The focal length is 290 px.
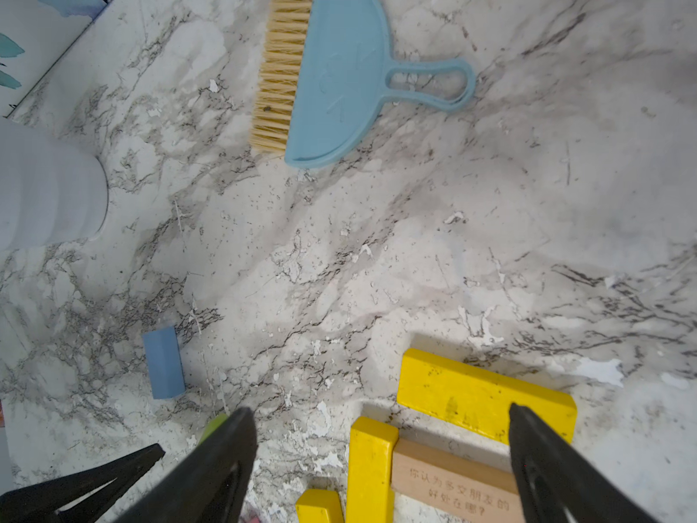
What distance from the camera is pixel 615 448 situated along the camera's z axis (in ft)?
0.450

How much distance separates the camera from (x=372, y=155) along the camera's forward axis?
0.195 metres

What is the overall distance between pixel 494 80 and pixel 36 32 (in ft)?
1.788

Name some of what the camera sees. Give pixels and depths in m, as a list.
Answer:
- yellow block (465,393): 0.159 m
- tan block (452,485): 0.167 m

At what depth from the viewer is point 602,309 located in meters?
0.137

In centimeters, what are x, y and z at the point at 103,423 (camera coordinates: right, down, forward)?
(-28.8, 17.9, 37.7)

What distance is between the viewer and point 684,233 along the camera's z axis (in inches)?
4.75

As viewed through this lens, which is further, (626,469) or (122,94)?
(122,94)

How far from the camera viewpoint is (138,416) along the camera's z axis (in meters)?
0.341

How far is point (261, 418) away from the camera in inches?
10.02

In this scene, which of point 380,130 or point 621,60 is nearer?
point 621,60

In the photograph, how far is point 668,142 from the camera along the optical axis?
4.81 inches

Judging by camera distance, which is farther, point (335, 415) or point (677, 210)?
point (335, 415)

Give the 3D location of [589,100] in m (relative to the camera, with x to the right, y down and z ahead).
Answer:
(0.121, -0.076, 0.136)

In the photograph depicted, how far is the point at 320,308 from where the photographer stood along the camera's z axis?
0.722 feet

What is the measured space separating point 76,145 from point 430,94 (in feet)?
1.385

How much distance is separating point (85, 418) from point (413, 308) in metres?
0.451

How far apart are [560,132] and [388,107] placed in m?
0.100
